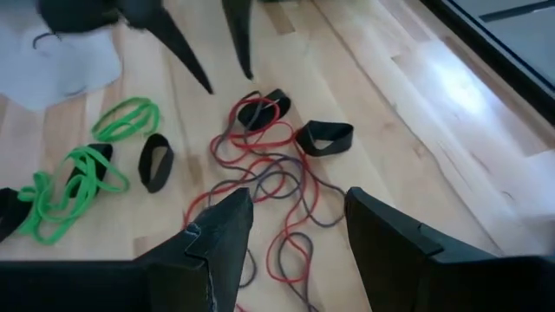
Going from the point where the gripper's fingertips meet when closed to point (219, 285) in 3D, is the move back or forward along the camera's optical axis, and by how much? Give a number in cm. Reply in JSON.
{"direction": "back", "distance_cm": 4.4}

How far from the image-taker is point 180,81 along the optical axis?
0.324m

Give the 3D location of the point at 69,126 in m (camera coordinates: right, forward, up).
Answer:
(-0.219, 0.297, 0.030)

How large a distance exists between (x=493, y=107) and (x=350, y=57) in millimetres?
158

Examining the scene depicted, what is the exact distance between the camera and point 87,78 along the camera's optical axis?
30.9cm

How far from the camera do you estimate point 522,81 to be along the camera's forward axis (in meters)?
0.288

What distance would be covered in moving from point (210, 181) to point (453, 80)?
28.1 centimetres

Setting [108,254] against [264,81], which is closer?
[108,254]

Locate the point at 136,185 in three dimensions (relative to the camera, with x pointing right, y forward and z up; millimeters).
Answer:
(-128, 257, -29)

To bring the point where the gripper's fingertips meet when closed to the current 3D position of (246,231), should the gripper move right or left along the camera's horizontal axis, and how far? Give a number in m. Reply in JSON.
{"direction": "left", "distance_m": 0.020}

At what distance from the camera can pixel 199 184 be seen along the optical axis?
0.838 ft

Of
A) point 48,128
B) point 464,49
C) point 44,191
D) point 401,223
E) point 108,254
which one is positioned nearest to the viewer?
point 401,223

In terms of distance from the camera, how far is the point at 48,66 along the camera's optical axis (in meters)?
0.282

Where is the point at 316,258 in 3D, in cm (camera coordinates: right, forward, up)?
(3.2, 21.7, -8.1)

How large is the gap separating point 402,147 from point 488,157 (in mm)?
77

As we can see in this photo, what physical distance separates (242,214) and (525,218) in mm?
257

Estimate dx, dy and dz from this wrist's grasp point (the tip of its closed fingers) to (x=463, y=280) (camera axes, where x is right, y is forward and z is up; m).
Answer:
(0.023, -0.059, -0.004)

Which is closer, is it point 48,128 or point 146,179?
point 146,179

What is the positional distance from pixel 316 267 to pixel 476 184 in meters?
0.159

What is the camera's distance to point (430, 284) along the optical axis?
2.31 inches

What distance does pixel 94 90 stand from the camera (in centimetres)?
32.3

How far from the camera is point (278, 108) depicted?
0.283 meters

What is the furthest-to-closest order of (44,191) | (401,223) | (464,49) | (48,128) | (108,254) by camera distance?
(464,49) > (48,128) > (44,191) > (108,254) > (401,223)

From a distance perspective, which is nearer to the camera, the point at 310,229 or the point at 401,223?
the point at 401,223

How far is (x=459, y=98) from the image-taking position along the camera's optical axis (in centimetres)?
29.4

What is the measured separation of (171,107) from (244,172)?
0.118 m

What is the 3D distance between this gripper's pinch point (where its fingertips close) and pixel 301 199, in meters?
0.135
